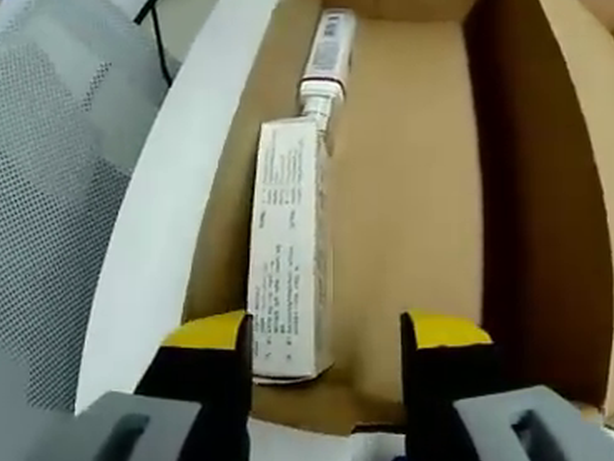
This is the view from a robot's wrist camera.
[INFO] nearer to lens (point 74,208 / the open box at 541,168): the open box at 541,168
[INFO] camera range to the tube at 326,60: 214 millimetres
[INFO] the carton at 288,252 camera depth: 139 millimetres
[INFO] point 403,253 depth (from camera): 196 millimetres
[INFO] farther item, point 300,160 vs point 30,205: point 30,205
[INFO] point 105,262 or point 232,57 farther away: point 232,57
